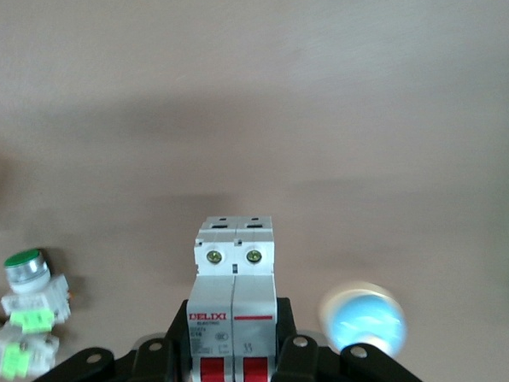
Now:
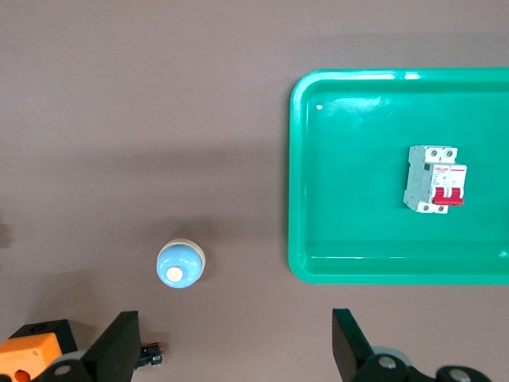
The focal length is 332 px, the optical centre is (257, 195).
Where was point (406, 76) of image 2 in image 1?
out of view
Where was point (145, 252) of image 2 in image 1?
[302, 305]
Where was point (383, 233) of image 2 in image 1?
out of view
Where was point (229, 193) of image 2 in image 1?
[446, 212]
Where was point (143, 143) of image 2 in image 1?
[311, 138]
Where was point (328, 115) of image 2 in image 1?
out of view
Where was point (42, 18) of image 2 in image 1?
out of view
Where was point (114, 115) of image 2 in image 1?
[263, 93]
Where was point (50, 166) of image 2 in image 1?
[151, 184]
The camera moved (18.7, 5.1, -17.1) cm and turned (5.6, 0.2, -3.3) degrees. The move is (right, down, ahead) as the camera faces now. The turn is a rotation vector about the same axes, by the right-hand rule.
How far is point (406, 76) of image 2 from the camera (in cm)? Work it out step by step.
Match in image 1: out of view, so can't triangulate
Estimated depth ≈ 36.8 cm
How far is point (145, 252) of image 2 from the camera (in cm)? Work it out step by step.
Match in image 1: (302, 305)
Lens distortion: small
Corrected for the turn = (302, 305) rotated by (-5.6, -0.2, 3.3) degrees = (295, 345)
Shift in x = 295 - 145 = 150 px
Pixels from centre = 295 - 257 = 38 px
Depth = (focal length × move right - pixels from centre × move ahead) / shift = (332 × 18.7 - 38 × (-17.1)) / 150 = (6208.4 - (-649.8)) / 150 = 6858.2 / 150 = 45.7 cm
